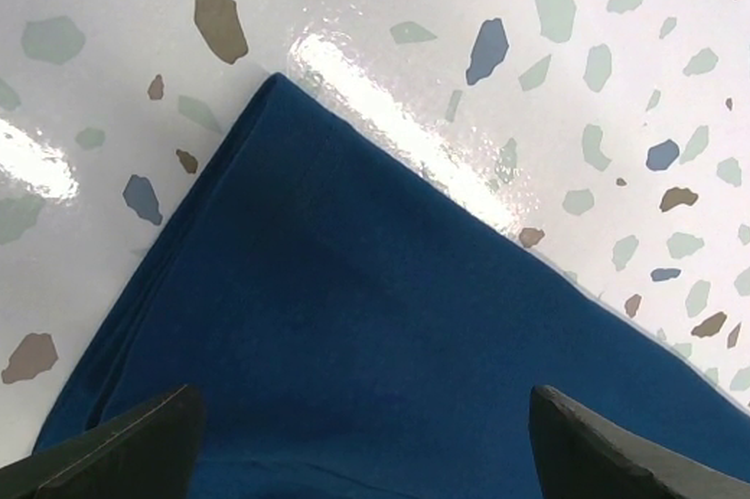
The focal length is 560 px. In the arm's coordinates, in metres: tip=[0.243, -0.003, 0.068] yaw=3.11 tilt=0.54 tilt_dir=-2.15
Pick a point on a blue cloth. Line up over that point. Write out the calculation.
Blue cloth: pixel (364, 338)
Going straight down, the gripper lands at: (321, 313)
Offset right in the image ≈ 0.016 m
Offset up in the image ≈ -0.011 m
Image right, in the arm's axes = (cos(yaw), sin(yaw)) = (cos(3.11), sin(3.11)) = (-1.000, 0.032)
Image up, in the arm's axes = (-sin(yaw), cos(yaw)) = (-0.032, -1.000)
Move = offset right × image right + offset up × image up = 0.016 × (-1.000, 0.032) + (-0.011) × (-0.032, -1.000) = (-0.016, 0.012) m
Target = tip + move = (0.243, -0.003) + (-0.016, 0.012) = (0.227, 0.009) m
Distance to move = √((-0.016)² + 0.012²) = 0.02000 m
Lined up before moving (within 0.02 m)? 0.02000 ≥ 0.02, so no
